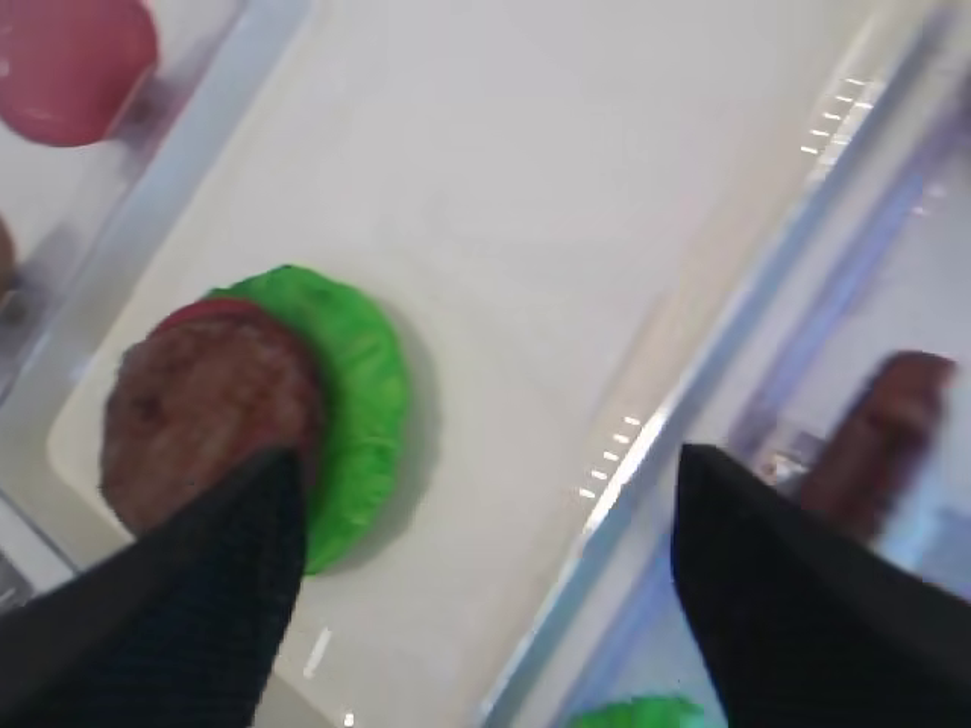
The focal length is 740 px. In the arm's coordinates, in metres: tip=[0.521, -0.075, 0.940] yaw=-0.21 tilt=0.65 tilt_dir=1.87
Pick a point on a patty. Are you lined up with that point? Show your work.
Patty: at (207, 417)
Where the gripper would land if it went straight down: (630, 484)
Error right in the picture ≈ -0.145 m
Error up in the picture ≈ 0.023 m
Picture right, in the arm's axes = (cos(yaw), sin(yaw)) = (cos(-0.21), sin(-0.21)) = (0.978, -0.208)
Picture up, in the arm's axes = (-sin(yaw), cos(yaw)) = (0.208, 0.978)
Move = error right · picture right + error up · picture up = -0.145 · (0.978, -0.208) + 0.023 · (0.208, 0.978) = (-0.137, 0.053) m
New position = tip + move = (0.521, -0.075) + (-0.137, 0.053) = (0.384, -0.022) m
Length of the move = √((-0.137)² + 0.053²) = 0.147 m
Lined up (within 0.02 m)? 0.147 ≥ 0.02, so no
